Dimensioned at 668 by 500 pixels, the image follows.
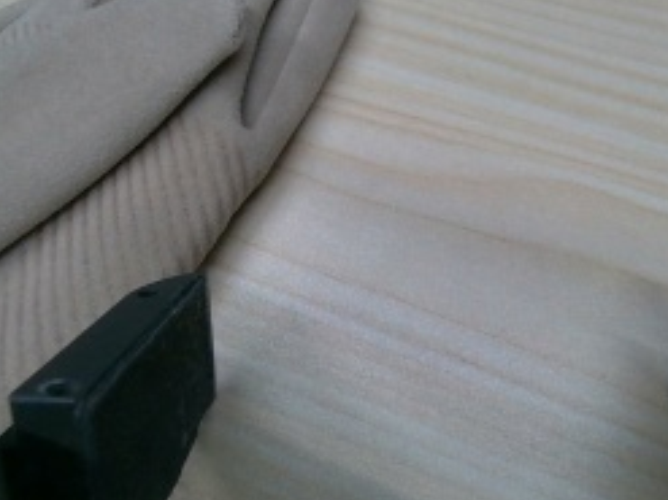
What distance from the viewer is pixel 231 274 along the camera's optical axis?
121mm

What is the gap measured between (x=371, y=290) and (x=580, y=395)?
43 mm

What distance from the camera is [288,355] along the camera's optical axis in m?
0.111

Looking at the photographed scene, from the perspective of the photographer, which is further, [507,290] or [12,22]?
[12,22]

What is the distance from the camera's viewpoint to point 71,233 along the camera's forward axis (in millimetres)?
121

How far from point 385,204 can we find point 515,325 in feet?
0.122

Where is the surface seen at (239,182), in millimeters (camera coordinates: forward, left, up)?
(124, 19, 14)

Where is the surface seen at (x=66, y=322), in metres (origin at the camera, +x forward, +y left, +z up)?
(0.106, 0.046, -0.013)

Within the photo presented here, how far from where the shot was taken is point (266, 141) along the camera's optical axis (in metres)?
0.130

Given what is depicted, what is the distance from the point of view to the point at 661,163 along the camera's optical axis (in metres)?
0.122

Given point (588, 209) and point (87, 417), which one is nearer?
point (87, 417)

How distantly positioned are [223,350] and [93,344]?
0.144ft

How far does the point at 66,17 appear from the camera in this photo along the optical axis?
5.58 inches

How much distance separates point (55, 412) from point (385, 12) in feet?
0.422

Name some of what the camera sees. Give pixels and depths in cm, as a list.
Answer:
- glove (17,141): 12.3 cm

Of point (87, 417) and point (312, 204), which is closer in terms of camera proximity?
point (87, 417)

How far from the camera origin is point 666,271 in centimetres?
11.1

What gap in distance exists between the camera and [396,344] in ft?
0.361
